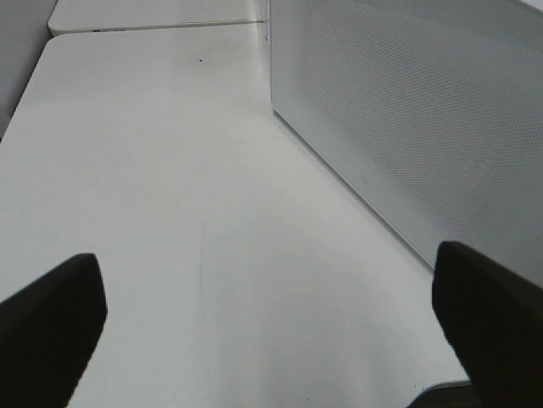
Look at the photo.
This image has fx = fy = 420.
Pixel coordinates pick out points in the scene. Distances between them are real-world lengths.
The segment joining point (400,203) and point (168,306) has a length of 23.3 cm.
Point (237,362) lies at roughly 34.6 cm from the camera.
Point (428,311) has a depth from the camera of 37.2 cm.
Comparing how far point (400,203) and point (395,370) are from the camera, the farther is point (400,203).
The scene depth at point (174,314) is 37.3 cm.
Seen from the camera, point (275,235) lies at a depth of 42.6 cm.
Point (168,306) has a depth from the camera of 37.9 cm.
